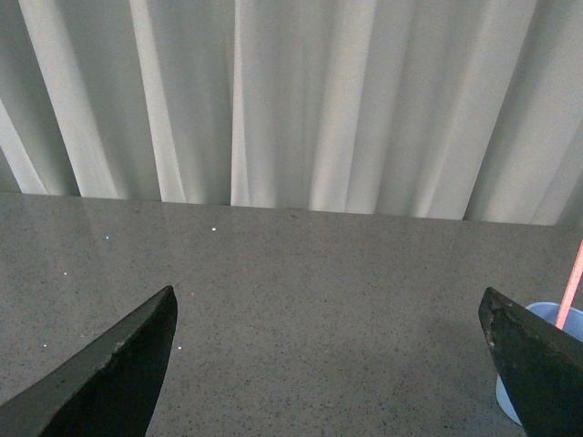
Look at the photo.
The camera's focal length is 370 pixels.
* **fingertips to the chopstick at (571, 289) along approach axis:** 15.3 cm
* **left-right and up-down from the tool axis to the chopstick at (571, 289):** right 22.3 cm, then down 12.7 cm
